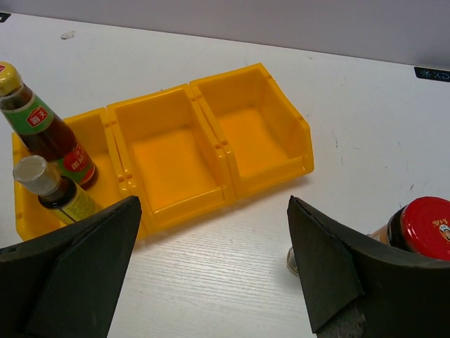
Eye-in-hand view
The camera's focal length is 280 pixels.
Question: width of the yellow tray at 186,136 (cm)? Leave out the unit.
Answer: 18.2

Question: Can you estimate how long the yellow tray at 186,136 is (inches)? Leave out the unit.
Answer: 12.0

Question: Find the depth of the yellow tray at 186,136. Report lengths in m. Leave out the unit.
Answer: 0.445

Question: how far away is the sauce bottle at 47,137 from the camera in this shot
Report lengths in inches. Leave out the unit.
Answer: 11.8

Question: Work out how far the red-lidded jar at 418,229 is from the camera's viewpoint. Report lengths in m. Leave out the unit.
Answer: 0.237

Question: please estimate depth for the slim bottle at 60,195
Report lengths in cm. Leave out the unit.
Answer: 26.9

